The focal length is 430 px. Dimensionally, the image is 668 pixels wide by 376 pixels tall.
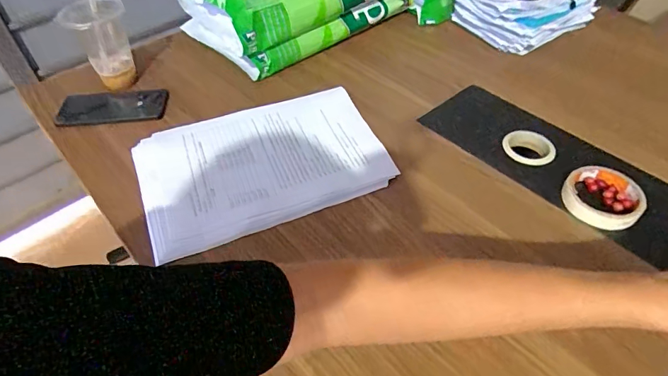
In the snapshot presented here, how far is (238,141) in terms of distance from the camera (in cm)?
60.2

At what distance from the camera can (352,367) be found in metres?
0.40

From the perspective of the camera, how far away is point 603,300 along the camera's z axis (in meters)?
0.30

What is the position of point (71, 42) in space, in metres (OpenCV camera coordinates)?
(-0.637, -0.354, 1.048)

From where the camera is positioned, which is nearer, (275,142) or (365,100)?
(275,142)

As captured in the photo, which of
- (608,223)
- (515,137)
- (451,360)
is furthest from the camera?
(515,137)

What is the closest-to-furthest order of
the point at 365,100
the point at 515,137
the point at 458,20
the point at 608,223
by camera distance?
the point at 608,223, the point at 515,137, the point at 365,100, the point at 458,20

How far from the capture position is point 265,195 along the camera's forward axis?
1.739 ft

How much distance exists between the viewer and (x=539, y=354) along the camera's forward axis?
1.352 feet

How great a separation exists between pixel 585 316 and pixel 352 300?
16.9cm

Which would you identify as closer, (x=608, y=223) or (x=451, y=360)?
(x=451, y=360)

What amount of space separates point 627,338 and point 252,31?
1.941 feet

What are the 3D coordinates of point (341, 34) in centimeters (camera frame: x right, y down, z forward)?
(1.3, -27.4, 77.5)

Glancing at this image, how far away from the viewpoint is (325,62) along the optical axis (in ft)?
2.44

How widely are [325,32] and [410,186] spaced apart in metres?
0.35

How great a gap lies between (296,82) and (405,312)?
19.97 inches

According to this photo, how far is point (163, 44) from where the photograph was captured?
2.558ft

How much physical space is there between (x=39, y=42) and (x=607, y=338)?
4.150 feet

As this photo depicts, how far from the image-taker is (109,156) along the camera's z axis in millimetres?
648

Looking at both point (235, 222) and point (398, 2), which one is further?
point (398, 2)

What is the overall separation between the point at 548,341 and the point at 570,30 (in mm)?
629

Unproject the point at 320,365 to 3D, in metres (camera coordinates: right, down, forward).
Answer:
(-0.012, 0.164, 0.398)

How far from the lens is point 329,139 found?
0.60 metres
